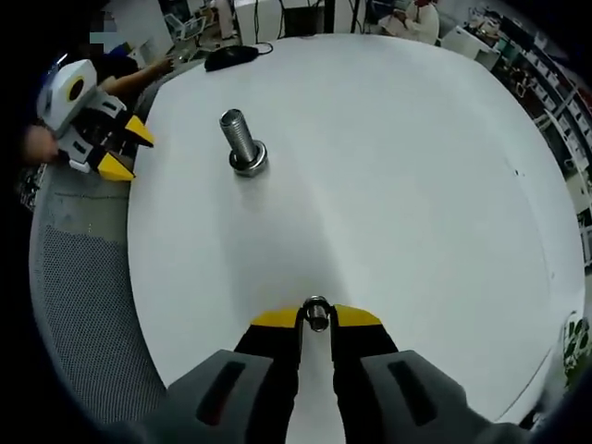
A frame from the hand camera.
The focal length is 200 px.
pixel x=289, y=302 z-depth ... 0.15 meters.
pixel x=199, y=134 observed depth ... 0.21 meters.
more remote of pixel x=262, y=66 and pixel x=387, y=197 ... Pixel x=262, y=66.
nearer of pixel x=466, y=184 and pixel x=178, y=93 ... Pixel x=466, y=184.
